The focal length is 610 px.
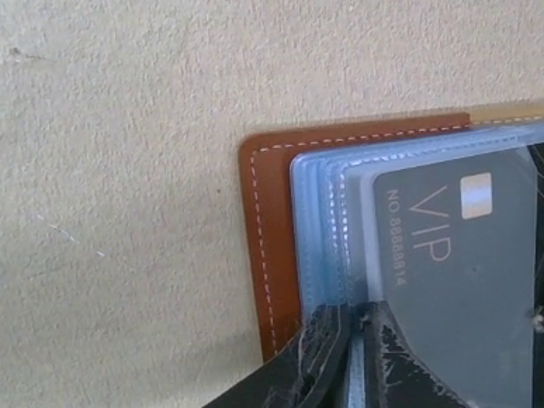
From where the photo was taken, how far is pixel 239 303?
155 millimetres

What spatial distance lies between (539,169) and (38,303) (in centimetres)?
12.5

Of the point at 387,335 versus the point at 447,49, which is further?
the point at 447,49

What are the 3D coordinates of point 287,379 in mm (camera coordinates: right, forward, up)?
(3, 94, -27)

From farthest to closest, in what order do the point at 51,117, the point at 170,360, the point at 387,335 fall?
1. the point at 170,360
2. the point at 51,117
3. the point at 387,335

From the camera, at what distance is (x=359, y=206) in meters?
0.145

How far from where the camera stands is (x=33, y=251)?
0.145 m

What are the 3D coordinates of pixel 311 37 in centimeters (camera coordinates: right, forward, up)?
(0.9, 13.8, 3.8)

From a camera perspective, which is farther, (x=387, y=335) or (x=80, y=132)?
(x=80, y=132)

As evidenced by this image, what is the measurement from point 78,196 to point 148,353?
0.139 ft

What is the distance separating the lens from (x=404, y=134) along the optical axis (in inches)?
5.77

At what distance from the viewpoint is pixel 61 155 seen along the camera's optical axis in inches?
5.48

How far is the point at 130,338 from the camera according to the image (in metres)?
0.154

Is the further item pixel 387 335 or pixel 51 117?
pixel 51 117

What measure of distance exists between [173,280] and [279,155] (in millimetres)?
39

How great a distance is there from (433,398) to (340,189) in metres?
0.069

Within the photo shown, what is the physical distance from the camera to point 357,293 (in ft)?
0.492

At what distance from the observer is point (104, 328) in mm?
152

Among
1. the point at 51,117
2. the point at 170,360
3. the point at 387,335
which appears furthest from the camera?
the point at 170,360

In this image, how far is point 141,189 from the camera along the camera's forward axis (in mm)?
143

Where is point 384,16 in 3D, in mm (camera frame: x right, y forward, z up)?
(26, 138, 44)
